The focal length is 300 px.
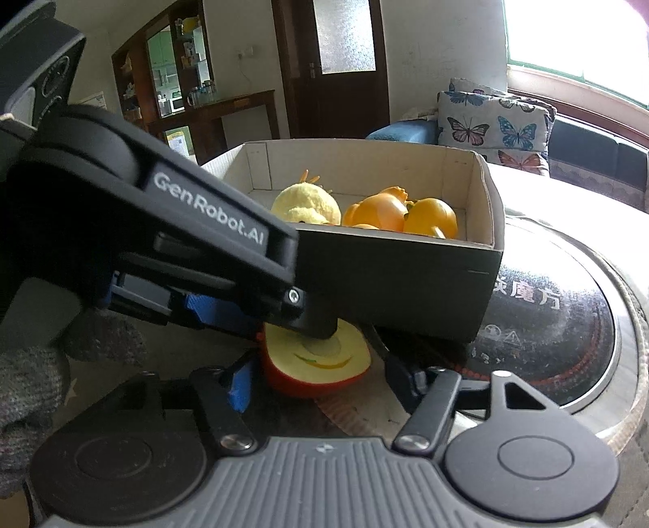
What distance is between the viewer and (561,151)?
44.53 inches

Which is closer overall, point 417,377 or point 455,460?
point 455,460

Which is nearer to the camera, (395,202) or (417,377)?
(417,377)

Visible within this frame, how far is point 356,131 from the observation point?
203.9 cm

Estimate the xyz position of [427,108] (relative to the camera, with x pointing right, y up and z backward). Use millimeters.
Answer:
(603, 1002, -1460)

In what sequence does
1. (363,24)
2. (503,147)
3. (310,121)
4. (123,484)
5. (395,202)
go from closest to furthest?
(123,484) < (395,202) < (503,147) < (363,24) < (310,121)

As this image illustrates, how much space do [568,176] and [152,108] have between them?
174.96 inches

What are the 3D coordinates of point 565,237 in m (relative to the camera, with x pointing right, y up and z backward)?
(0.263, 0.048, -0.245)

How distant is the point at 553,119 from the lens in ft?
3.326

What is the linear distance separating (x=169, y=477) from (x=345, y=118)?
2.345m

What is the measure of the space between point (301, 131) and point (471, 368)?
7.929 feet

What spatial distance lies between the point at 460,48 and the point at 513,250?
177.0 cm

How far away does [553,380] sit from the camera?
0.134 m

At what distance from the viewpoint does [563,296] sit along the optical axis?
0.603 feet

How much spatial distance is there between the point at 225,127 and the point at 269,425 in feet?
9.147

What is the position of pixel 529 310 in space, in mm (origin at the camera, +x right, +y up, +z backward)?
(149, -21, -180)

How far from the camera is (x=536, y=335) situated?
0.163 metres

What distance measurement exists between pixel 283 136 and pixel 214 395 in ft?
8.366

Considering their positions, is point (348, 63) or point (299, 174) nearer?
point (299, 174)

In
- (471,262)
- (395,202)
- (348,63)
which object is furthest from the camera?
(348,63)

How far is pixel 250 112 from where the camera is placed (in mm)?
2171

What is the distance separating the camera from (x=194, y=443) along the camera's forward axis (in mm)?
53

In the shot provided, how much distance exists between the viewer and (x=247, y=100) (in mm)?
1855
